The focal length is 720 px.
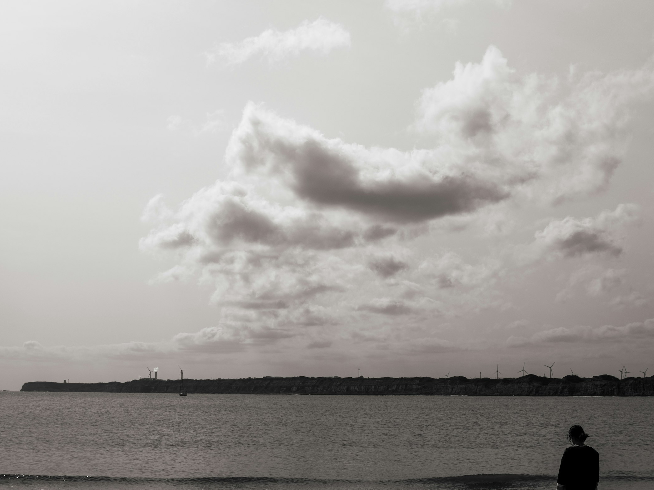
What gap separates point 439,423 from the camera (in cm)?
7467

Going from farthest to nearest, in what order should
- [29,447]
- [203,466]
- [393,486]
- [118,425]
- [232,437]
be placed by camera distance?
[118,425] → [232,437] → [29,447] → [203,466] → [393,486]

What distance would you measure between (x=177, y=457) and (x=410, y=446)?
49.3 feet

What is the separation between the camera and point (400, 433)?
2285 inches

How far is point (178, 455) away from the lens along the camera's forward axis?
130ft

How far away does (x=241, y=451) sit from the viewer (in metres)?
42.8

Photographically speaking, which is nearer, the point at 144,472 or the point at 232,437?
the point at 144,472

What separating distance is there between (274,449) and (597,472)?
1274 inches

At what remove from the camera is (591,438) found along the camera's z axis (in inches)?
2171

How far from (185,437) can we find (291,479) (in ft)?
90.1

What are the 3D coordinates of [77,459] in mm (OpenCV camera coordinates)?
(-12467, 10793, 36299)

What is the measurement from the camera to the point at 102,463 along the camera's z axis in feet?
112

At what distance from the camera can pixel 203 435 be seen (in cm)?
5569

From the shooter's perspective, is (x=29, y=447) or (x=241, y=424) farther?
(x=241, y=424)

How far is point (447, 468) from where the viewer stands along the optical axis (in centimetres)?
3341

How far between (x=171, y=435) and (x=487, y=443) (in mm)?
24206

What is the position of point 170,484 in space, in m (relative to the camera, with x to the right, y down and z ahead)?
(-5.76, 8.90, 26.81)

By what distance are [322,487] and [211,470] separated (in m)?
7.82

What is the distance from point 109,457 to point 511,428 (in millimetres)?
40634

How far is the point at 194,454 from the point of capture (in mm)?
40287

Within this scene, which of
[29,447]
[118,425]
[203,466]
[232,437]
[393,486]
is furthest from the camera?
[118,425]

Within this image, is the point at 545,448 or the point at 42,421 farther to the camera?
the point at 42,421

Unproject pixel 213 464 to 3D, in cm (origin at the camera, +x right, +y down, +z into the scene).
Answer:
(-548, 1064, 3490)
